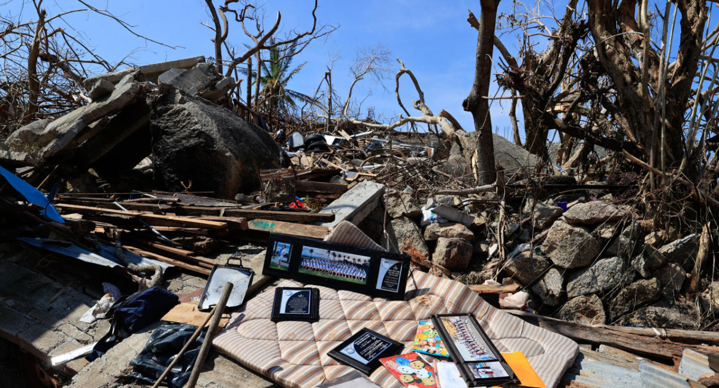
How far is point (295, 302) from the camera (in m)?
3.469
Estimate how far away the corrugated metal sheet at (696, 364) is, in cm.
308.8
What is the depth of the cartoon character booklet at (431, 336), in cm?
305.7
